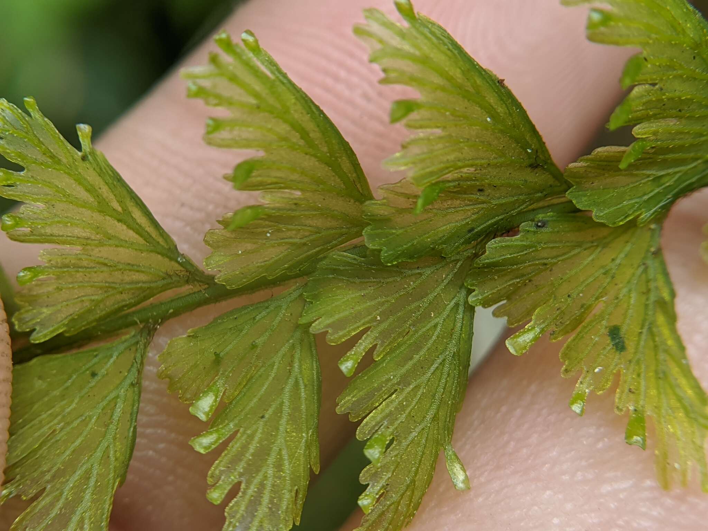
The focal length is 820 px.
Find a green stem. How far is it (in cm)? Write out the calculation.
Pixel: (150, 314)
Opposite edges: (12, 357), (307, 270)
Size in the image = sqrt((307 - 12)**2 + (357 - 270)**2) = 308 px
Real size ~ 1.4 cm
Depth = focal length * real size / size in the image = 820 * 1.4 / 308 = 3.7 cm
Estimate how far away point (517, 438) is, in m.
0.040
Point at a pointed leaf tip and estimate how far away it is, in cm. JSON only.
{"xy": [456, 469], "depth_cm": 3.3}
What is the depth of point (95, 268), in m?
0.035
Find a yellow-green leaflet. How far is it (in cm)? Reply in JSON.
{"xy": [282, 172], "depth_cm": 3.2}
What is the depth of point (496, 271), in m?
0.033
